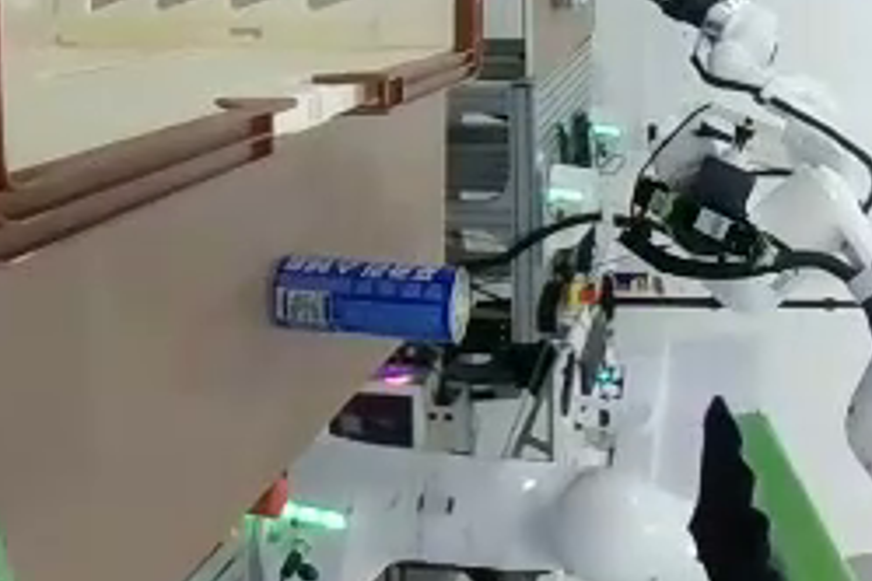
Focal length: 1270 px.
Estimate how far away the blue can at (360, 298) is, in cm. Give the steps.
Physical size ≈ 13.7 cm
Edges: (273, 291), (472, 308)
Size in pixels = √((472 − 273)² + (308 − 291)²) = 200 px
Distance from the camera = focal length × physical size ÷ size in pixels = 1270 × 13.7 ÷ 200 = 87.0 cm
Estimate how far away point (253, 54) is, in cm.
55.5
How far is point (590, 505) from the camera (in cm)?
108.7
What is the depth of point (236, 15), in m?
0.560
